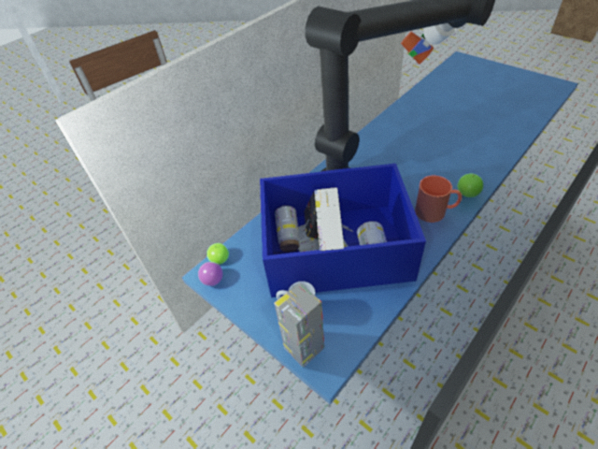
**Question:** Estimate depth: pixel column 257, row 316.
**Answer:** approximately 109.2 centimetres

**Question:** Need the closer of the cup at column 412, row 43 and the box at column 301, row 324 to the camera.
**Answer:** the box

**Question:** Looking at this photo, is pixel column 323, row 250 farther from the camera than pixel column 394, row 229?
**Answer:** nope

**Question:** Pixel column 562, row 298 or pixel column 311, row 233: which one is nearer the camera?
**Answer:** pixel column 311, row 233

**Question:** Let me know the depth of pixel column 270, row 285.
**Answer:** approximately 108.5 centimetres

